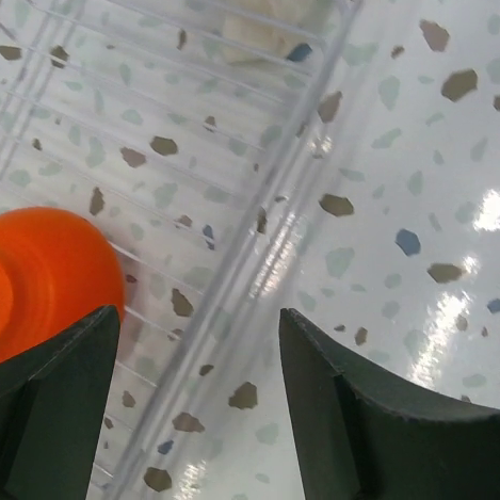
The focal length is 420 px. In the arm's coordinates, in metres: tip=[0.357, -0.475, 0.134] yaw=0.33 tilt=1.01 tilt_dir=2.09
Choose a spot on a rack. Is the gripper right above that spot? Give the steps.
Rack: pixel (232, 253)
Where the gripper would land: (255, 311)
Error right in the image ≈ -0.014 m
Error up in the image ≈ 0.036 m
Image right, in the arm's axes = (cos(yaw), sin(yaw)) = (cos(0.33), sin(0.33)) = (0.946, 0.324)
Image up, in the arm's axes = (-sin(yaw), cos(yaw)) = (-0.324, 0.946)
Move = error right × image right + error up × image up = -0.014 × (0.946, 0.324) + 0.036 × (-0.324, 0.946) = (-0.025, 0.030) m
New position = tip + move = (0.357, -0.475) + (-0.025, 0.030) = (0.332, -0.445) m
Distance to move = √((-0.025)² + 0.030²) = 0.039 m
Lined up (within 0.02 m)? 0.039 ≥ 0.02, so no
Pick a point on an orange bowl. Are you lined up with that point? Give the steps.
Orange bowl: pixel (22, 287)
Where the gripper would land: (255, 311)
Error right in the image ≈ -0.100 m
Error up in the image ≈ 0.012 m
Image right, in the arm's axes = (cos(yaw), sin(yaw)) = (cos(0.33), sin(0.33)) = (0.946, 0.324)
Image up, in the arm's axes = (-sin(yaw), cos(yaw)) = (-0.324, 0.946)
Move = error right × image right + error up × image up = -0.100 × (0.946, 0.324) + 0.012 × (-0.324, 0.946) = (-0.098, -0.021) m
New position = tip + move = (0.357, -0.475) + (-0.098, -0.021) = (0.259, -0.496) m
Distance to move = √((-0.098)² + (-0.021)²) = 0.100 m
Lined up (within 0.02 m)? 0.100 ≥ 0.02, so no
